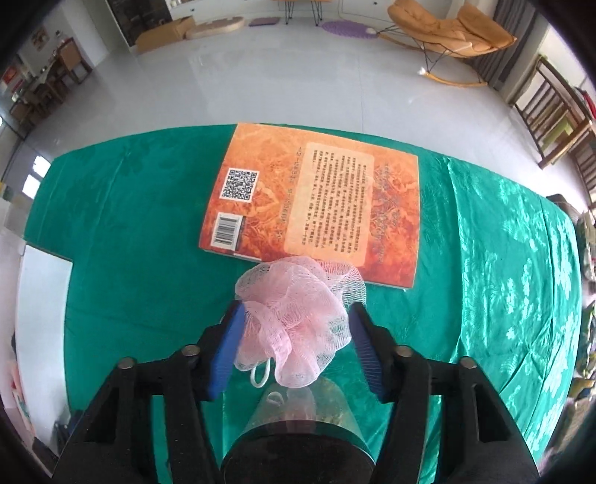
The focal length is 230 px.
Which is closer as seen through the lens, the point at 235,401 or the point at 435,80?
the point at 235,401

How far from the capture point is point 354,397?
0.583 feet

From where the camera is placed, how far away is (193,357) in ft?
0.23

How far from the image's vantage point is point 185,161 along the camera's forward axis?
25.6cm

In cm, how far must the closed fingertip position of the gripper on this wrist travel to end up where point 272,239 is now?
8.4

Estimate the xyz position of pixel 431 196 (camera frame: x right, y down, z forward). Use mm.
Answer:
(158, -58, 228)

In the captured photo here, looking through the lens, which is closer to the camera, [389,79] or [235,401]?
[235,401]

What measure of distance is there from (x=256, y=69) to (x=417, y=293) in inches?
59.34

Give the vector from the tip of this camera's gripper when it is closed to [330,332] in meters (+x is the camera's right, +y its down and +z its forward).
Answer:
(0.020, 0.015, 0.002)

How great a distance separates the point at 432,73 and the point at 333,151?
1.64 m

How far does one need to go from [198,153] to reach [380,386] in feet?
0.97

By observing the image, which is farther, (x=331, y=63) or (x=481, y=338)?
(x=331, y=63)

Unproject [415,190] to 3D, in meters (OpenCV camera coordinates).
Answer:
(0.121, -0.056, 0.203)

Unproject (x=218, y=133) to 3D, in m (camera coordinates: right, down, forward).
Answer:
(-0.099, -0.148, 0.265)

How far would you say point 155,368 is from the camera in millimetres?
67

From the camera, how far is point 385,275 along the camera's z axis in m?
0.19

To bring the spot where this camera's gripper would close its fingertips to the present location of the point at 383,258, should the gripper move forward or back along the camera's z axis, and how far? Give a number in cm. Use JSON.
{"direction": "forward", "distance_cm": 6.2}

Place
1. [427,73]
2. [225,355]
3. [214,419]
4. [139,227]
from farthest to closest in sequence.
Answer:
[427,73] → [139,227] → [214,419] → [225,355]

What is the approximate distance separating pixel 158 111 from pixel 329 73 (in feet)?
3.44

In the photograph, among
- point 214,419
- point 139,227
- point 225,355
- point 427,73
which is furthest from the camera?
point 427,73

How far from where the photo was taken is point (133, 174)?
257 millimetres

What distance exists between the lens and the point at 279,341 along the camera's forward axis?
0.12 meters

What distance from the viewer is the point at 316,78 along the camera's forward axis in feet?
3.39

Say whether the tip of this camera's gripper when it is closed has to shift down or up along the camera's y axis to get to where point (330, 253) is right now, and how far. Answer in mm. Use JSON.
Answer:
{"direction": "up", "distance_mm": 31}

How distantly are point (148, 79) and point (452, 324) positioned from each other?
2.21 meters

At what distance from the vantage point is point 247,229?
0.20 metres

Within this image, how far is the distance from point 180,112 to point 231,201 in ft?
4.08
